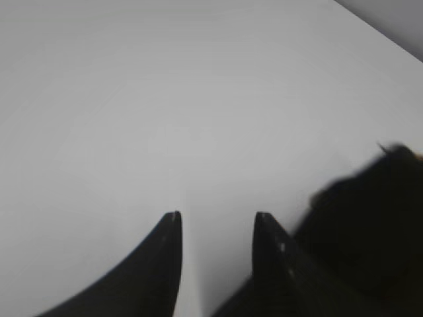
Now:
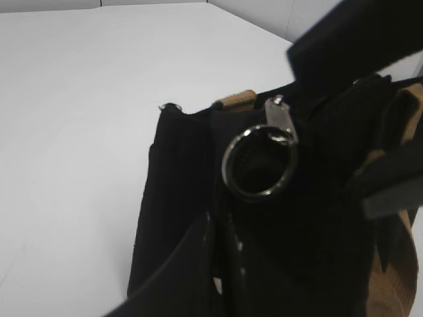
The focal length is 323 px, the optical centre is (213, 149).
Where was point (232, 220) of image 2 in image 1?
on the gripper
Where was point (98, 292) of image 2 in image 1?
out of view
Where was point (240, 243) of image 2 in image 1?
on the gripper
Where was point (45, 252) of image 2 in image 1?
hidden
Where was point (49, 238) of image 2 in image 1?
hidden
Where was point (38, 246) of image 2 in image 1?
hidden
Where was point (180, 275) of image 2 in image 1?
on the gripper
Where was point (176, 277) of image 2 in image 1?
on the gripper
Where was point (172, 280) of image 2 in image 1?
on the gripper
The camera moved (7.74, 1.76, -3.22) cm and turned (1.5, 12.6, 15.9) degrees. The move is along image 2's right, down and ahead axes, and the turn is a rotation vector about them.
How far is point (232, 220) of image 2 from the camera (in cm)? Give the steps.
In image 1: it moves with the camera, so can't triangulate
Depth ≈ 10.6 cm
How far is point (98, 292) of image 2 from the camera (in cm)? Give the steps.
In image 1: out of view, so can't triangulate
Depth ≈ 26.4 cm
